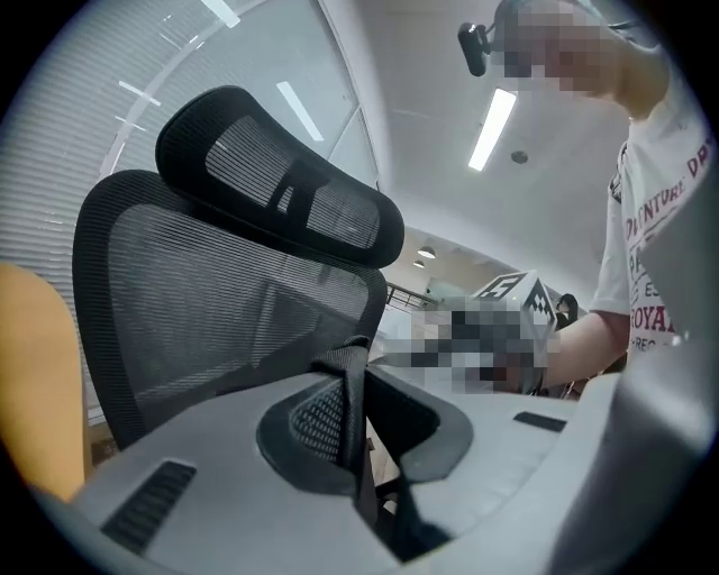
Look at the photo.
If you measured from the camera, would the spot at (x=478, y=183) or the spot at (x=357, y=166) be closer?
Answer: Closer: the spot at (x=357, y=166)
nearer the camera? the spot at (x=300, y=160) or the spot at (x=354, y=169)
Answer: I'd say the spot at (x=300, y=160).
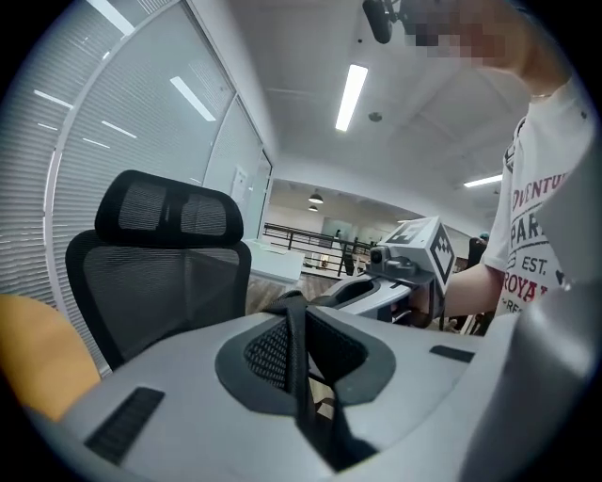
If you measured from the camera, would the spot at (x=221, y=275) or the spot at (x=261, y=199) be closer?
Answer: Closer: the spot at (x=221, y=275)
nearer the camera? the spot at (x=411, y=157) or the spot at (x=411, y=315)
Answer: I'd say the spot at (x=411, y=315).
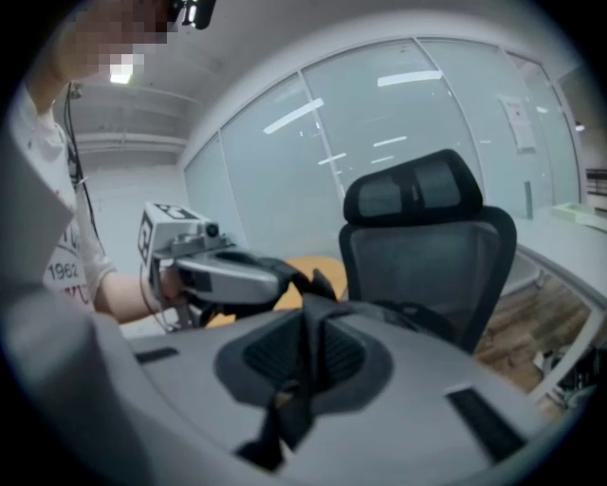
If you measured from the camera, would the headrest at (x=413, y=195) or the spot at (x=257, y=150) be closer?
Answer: Closer: the headrest at (x=413, y=195)
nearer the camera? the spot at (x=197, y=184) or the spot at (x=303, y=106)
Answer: I'd say the spot at (x=303, y=106).
